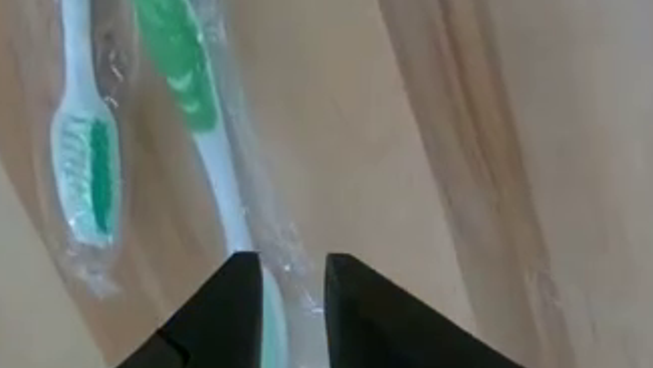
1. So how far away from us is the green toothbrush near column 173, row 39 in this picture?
roughly 12.7 cm
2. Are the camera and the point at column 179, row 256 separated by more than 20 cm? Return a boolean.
false
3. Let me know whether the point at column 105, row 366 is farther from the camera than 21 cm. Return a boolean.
false
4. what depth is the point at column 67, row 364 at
roughly 15.9 cm
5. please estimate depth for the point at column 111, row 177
roughly 13.5 cm
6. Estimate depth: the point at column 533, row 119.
roughly 14.3 cm
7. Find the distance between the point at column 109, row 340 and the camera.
roughly 15.7 cm
